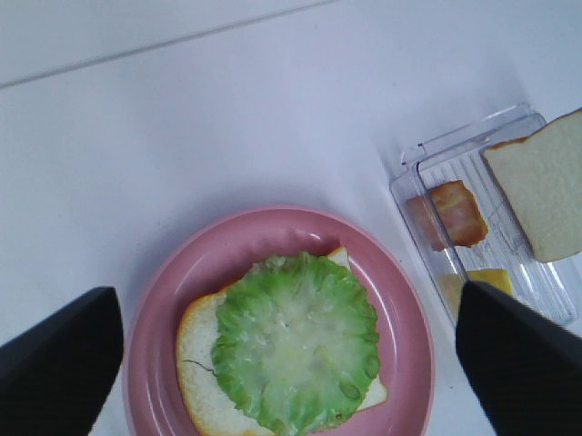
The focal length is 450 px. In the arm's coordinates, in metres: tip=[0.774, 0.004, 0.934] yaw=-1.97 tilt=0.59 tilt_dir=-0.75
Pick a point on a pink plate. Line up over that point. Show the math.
Pink plate: pixel (221, 252)
Going straight down, the gripper lands at: (219, 295)
Gap right in the picture ≈ 0.002 m
Gap up in the picture ≈ 0.029 m
Picture right, in the arm's axes = (cos(yaw), sin(yaw)) = (cos(-1.97), sin(-1.97)) = (-0.389, -0.921)
Picture up, in the arm's axes = (-sin(yaw), cos(yaw)) = (0.921, -0.389)
Move = gap right × picture right + gap up × picture up = 0.002 × (-0.389, -0.921) + 0.029 × (0.921, -0.389) = (0.026, -0.013) m
New position = tip + move = (0.774, 0.004) + (0.026, -0.013) = (0.800, -0.009) m
Length of the move = √(0.026² + (-0.013)²) = 0.029 m
Lined up already (within 0.02 m)? 0.029 ≥ 0.02, so no
